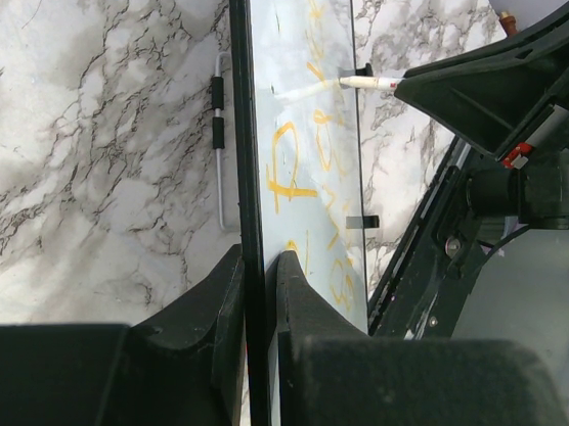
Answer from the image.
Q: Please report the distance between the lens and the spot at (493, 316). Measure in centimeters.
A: About 57cm
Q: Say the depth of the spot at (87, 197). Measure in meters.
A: About 0.28m
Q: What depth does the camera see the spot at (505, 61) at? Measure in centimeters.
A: About 23cm
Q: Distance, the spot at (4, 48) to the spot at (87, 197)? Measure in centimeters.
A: About 11cm
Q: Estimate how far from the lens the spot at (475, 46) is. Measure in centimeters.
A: About 57cm
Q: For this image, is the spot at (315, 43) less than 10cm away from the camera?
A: No
